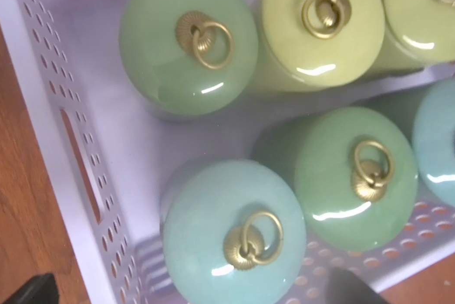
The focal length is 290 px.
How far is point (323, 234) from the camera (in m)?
0.169
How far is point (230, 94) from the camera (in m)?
0.168
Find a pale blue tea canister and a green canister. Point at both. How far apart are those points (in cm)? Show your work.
Pale blue tea canister: at (454, 116), depth ≈ 17.8 cm
Green canister: at (341, 155), depth ≈ 16.5 cm
Offset across the image ≈ 7.9 cm
Depth offset = 17.8 - 16.5 = 1.3 cm
Distance = √(offset across the image² + depth offset²) = √(7.9² + 1.3²) = 8.0 cm
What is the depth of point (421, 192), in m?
0.189
